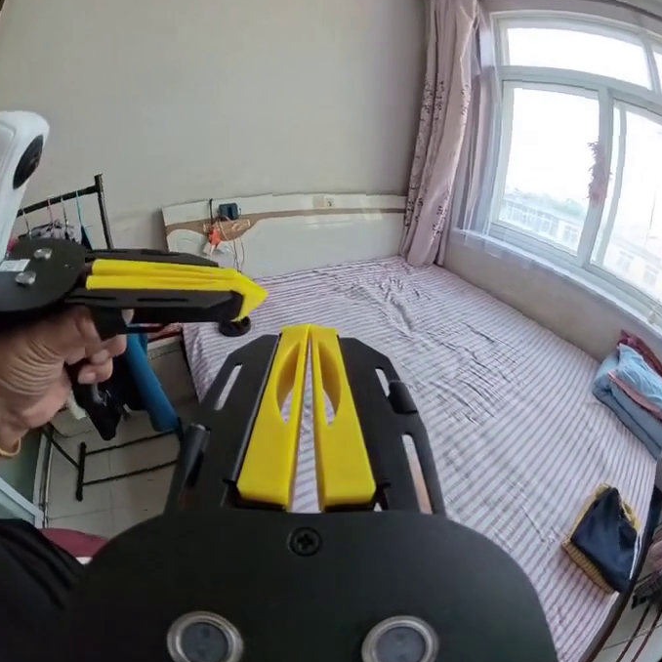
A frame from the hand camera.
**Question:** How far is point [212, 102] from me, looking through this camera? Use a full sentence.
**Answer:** From the viewpoint of this photo, point [212, 102] is 1.11 metres away.

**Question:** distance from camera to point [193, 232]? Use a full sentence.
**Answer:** Measured from the camera, point [193, 232] is 1.38 metres away.

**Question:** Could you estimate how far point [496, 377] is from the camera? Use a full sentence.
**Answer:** The picture puts point [496, 377] at a depth of 1.12 metres.

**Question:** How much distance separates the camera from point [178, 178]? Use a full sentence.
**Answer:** From where the picture was taken, point [178, 178] is about 1.24 metres away.

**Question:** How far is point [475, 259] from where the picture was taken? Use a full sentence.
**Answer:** The estimated depth of point [475, 259] from the camera is 1.88 metres.

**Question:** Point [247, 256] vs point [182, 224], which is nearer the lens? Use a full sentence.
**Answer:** Of point [182, 224] and point [247, 256], the one nearer the lens is point [182, 224].

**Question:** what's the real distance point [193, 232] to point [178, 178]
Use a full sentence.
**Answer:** Point [193, 232] and point [178, 178] are 0.34 metres apart.

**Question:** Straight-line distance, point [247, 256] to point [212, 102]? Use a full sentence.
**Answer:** A string stretched from point [247, 256] to point [212, 102] would measure 0.96 metres.

